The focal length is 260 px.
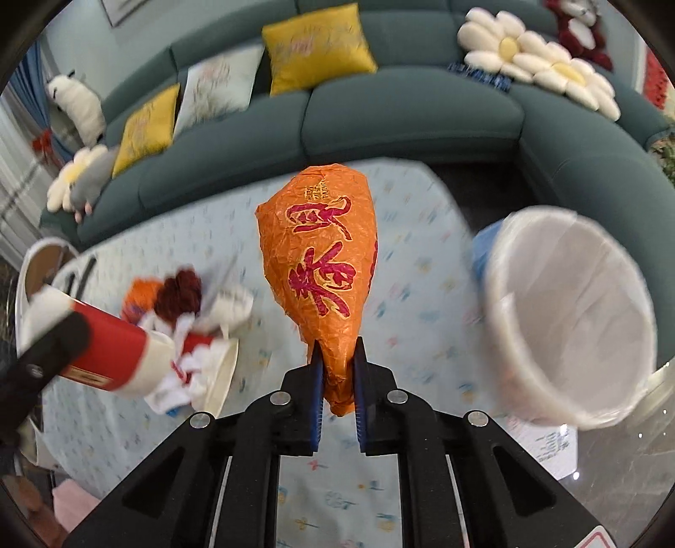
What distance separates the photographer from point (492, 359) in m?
0.20

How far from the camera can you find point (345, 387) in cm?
10.7

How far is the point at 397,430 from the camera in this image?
70 millimetres

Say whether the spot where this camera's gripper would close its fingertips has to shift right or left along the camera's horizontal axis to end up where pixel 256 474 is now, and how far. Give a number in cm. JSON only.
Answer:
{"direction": "left", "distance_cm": 2.1}

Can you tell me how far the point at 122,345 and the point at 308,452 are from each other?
0.10m

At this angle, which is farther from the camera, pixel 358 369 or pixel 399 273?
pixel 399 273

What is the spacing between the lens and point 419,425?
6.5cm

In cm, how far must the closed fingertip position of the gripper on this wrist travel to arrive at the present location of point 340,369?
2.6

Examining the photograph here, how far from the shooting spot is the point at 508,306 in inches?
7.36

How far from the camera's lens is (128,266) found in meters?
0.39

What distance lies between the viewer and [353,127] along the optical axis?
62.8 centimetres

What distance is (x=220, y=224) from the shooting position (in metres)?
0.38

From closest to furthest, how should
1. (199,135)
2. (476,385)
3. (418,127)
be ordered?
(476,385) < (418,127) < (199,135)

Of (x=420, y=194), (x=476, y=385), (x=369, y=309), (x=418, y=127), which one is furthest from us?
(x=418, y=127)

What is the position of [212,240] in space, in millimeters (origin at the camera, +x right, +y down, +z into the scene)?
(-193, -66, 361)

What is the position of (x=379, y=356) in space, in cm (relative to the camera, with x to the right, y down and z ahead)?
(3.6, 6.6, 22.7)

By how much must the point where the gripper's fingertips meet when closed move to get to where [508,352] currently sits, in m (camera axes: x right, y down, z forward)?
(0.135, 0.019, 0.045)

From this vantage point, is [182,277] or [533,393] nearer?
[533,393]

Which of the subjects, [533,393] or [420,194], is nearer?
[533,393]

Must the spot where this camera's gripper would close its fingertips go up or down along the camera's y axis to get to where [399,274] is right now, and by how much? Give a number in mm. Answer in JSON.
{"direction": "up", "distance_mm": 46}

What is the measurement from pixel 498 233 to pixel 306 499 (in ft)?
1.03

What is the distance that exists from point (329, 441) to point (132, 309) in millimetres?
282

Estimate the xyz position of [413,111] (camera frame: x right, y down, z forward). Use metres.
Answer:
(0.205, -0.479, 0.591)

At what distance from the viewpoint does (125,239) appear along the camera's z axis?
0.45 meters

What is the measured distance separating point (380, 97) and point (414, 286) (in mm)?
663

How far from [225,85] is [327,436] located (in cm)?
115.2

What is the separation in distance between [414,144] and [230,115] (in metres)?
0.68
